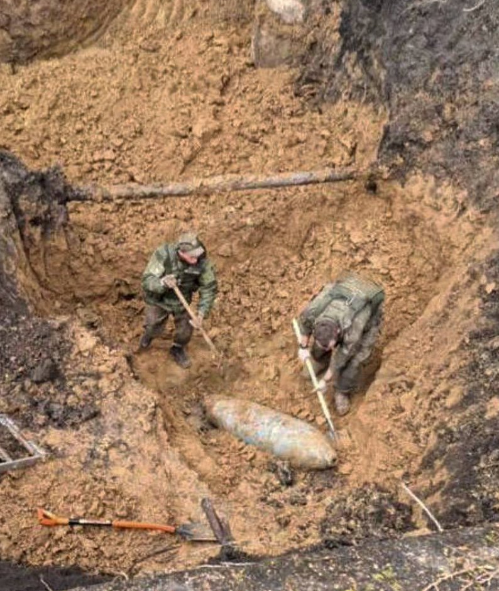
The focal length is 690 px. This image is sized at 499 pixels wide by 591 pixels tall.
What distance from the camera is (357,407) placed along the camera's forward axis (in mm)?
7325

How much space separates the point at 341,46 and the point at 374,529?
625 centimetres

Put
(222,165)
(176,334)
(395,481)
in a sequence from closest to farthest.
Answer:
(395,481)
(176,334)
(222,165)

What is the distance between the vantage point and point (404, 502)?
580 centimetres

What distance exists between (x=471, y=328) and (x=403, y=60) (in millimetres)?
3631

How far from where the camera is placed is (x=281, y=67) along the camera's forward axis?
32.0 feet

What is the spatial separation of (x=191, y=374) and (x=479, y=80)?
15.1ft

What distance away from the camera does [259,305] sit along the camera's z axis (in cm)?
835

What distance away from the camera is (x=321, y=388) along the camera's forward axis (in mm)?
6924

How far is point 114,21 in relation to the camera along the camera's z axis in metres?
10.4

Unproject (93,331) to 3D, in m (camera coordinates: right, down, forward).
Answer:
(-1.61, 0.37, 7.09)

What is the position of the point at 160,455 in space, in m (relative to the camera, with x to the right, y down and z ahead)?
(-0.79, 1.42, 6.11)

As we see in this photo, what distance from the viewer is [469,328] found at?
21.9 ft

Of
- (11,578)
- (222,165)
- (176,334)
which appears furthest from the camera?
(222,165)

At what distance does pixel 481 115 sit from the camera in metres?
7.73

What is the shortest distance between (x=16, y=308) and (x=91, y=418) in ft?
4.59

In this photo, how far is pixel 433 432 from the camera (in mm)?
6255

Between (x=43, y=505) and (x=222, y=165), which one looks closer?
(x=43, y=505)

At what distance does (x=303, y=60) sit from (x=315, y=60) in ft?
0.64

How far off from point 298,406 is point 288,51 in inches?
199

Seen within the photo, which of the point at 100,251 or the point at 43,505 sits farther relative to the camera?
the point at 100,251

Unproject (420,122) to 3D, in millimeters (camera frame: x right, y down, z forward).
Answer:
(2038, -2062, 8294)

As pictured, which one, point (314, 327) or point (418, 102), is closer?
point (314, 327)
